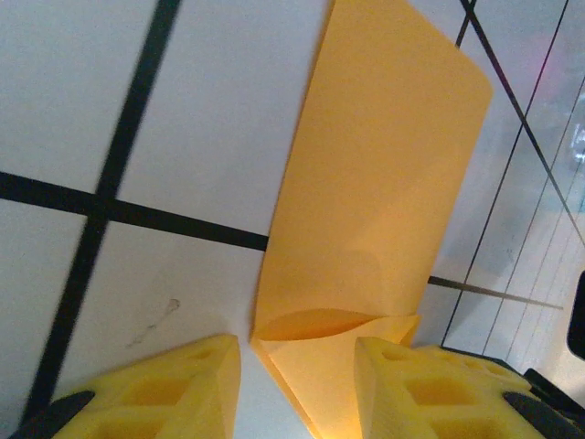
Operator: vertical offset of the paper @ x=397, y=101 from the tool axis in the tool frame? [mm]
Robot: 56 up
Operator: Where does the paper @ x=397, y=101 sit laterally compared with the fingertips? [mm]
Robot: 32 right
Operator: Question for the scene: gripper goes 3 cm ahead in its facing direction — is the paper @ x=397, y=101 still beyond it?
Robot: Yes
